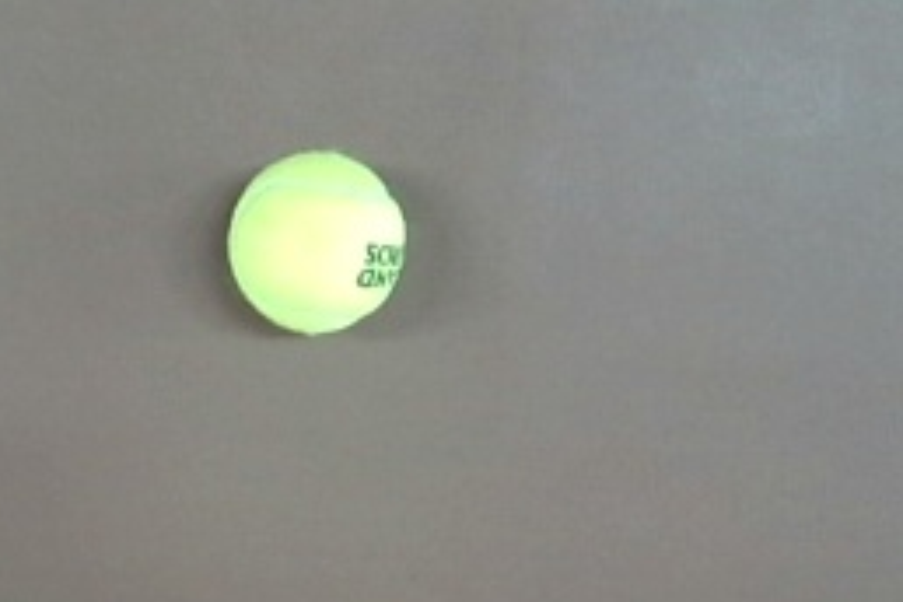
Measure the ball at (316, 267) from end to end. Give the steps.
True span ≈ 6.8 cm
Edge pixels: (316, 152), (316, 334)
Span in pixels = 334 - 152 = 182 px
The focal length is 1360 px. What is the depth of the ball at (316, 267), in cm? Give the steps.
Depth = focal length × true span / span in pixels = 1360 × 6.8 / 182 = 50.8 cm
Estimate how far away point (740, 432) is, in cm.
57.7
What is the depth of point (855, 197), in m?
0.559
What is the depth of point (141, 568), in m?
0.584
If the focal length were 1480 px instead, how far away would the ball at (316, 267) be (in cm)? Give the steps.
Depth = focal length × true span / span in pixels = 1480 × 6.8 / 182 = 55.3 cm
